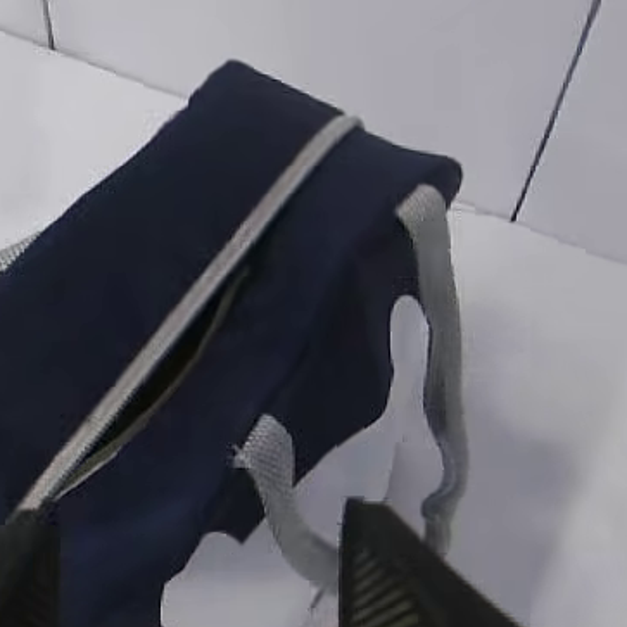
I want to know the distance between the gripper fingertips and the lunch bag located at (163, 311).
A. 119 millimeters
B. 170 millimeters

A

